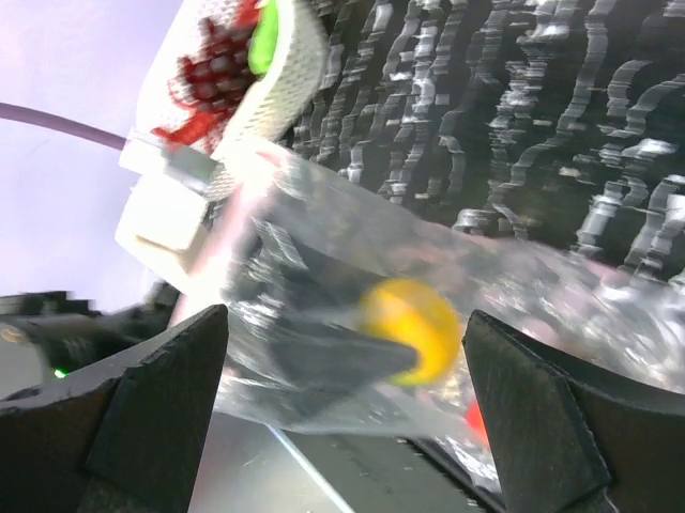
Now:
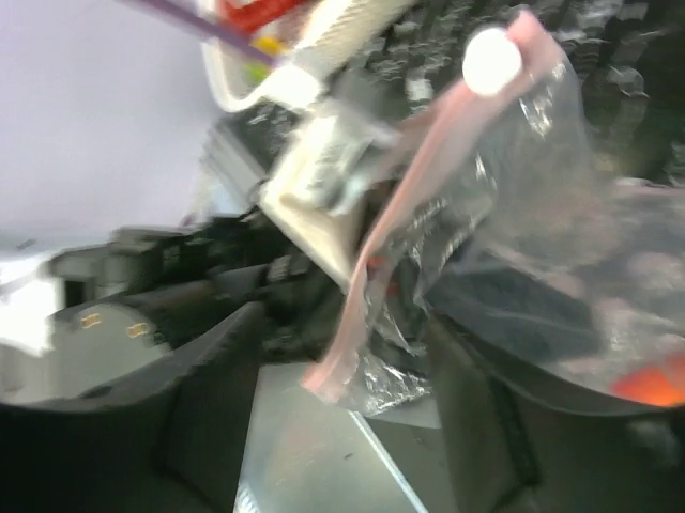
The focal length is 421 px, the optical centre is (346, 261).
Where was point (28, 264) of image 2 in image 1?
out of view
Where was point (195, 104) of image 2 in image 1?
hidden
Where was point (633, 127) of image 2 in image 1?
[460, 173]
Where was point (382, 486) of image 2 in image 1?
out of view
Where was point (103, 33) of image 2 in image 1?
[54, 164]
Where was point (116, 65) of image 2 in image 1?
[66, 188]
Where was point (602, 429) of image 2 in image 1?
on the gripper
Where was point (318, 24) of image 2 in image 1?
[230, 134]
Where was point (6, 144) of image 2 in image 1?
out of view
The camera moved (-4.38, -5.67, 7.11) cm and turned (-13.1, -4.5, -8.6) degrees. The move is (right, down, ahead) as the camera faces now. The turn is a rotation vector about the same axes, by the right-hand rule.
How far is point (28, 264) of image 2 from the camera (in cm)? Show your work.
Same point in image 1: out of view, so can't triangulate
Estimated depth ≈ 24.5 cm
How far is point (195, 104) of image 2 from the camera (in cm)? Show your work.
Same point in image 1: hidden, so can't triangulate
Estimated depth ≈ 69.3 cm
